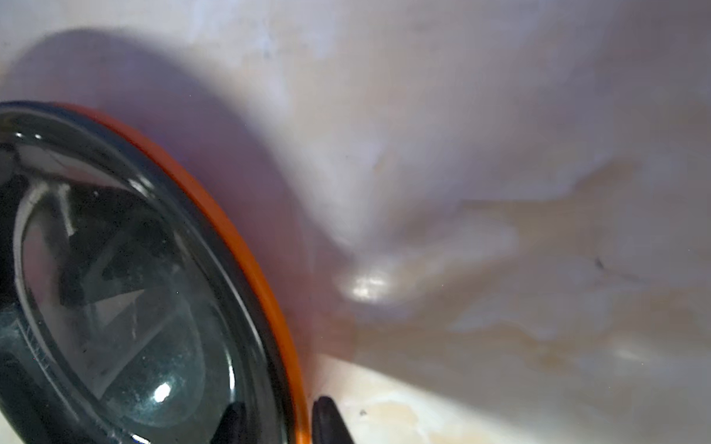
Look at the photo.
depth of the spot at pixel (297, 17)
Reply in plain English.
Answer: Looking through the camera, the spot at pixel (297, 17) is about 8.3 cm away.
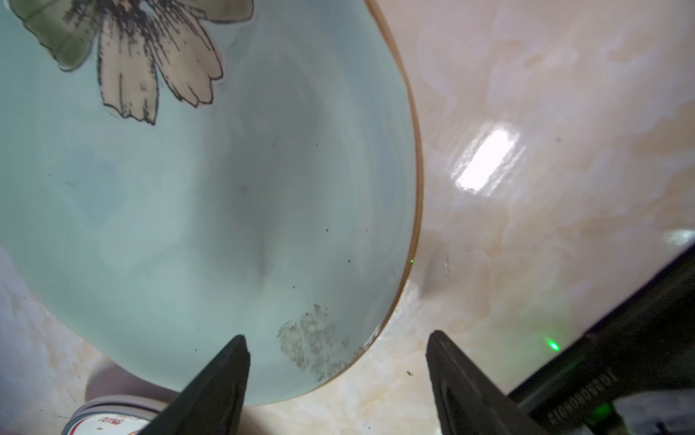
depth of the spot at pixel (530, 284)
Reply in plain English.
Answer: Looking through the camera, the spot at pixel (530, 284) is about 9.9 cm away.
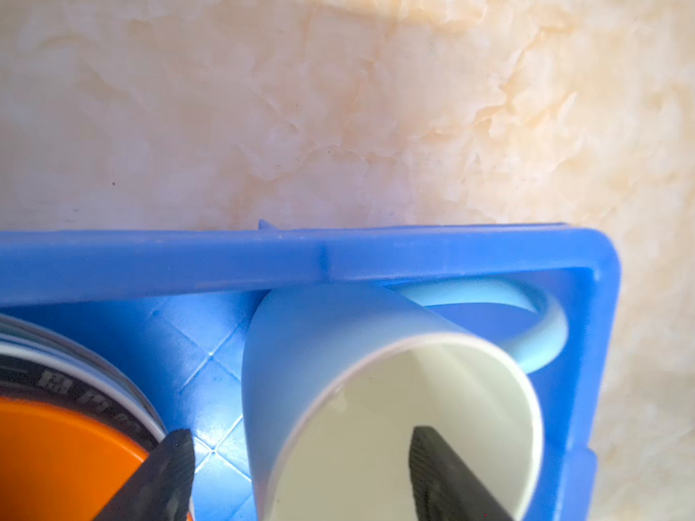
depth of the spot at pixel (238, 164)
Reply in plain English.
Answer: Looking through the camera, the spot at pixel (238, 164) is about 16.0 cm away.
